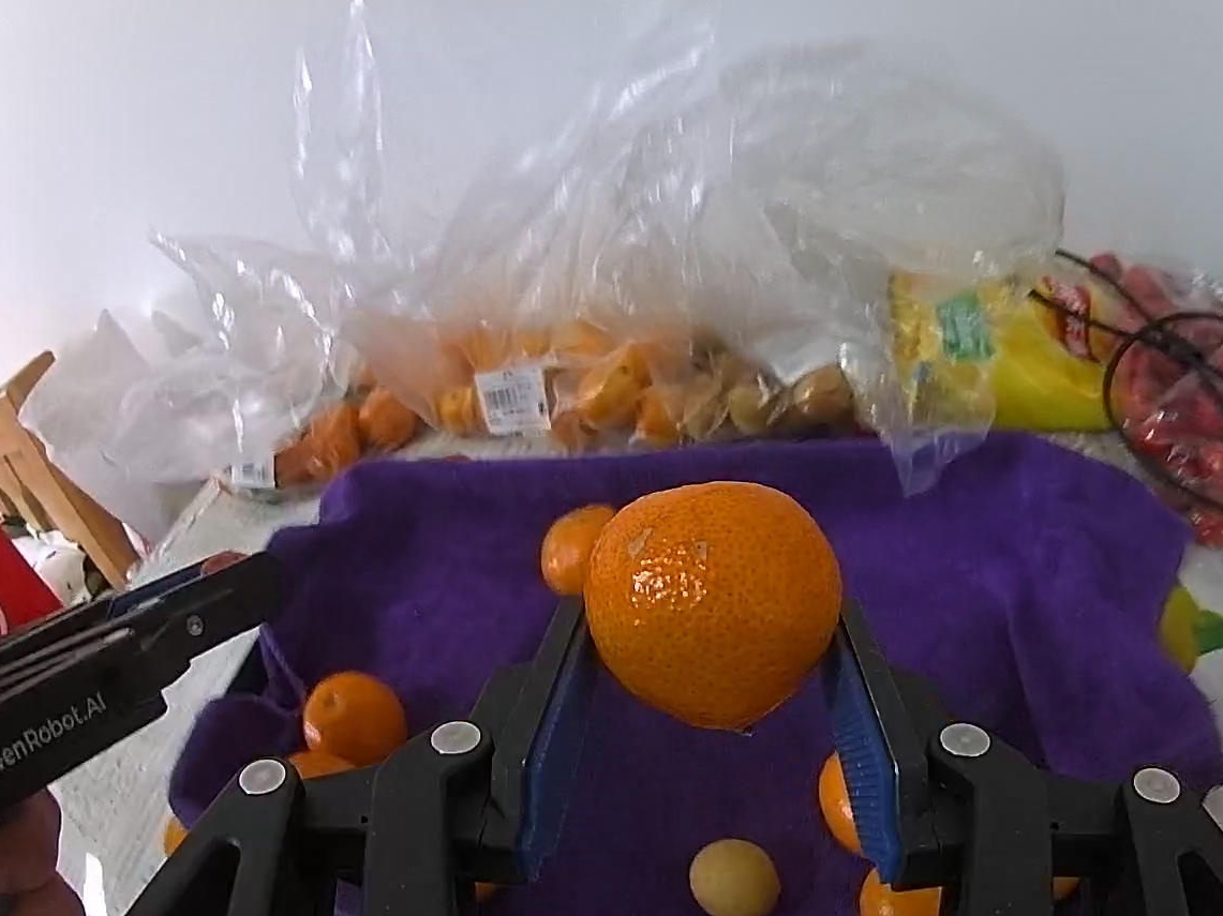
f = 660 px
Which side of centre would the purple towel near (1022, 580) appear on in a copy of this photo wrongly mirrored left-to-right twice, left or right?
Right.
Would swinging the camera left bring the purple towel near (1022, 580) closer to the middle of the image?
No.
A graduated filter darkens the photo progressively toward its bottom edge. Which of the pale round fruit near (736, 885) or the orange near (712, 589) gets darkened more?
The pale round fruit.
